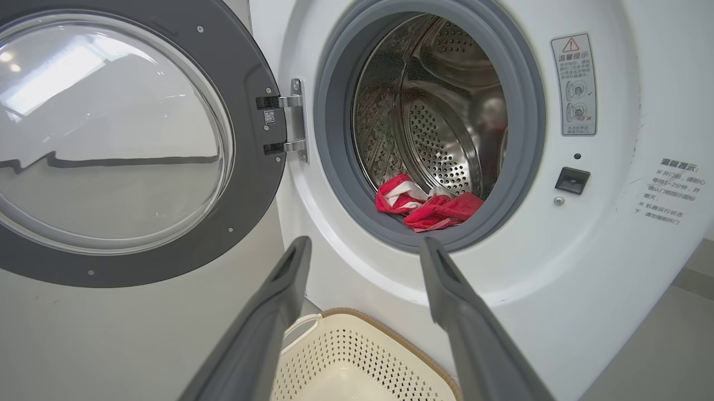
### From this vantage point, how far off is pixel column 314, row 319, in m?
0.524 metres.

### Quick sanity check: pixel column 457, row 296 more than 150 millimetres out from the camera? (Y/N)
N.

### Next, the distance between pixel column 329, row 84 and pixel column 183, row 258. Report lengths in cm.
38.1 centimetres.

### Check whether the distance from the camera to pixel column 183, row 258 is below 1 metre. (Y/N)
Y.

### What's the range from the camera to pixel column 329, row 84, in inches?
16.5 inches.

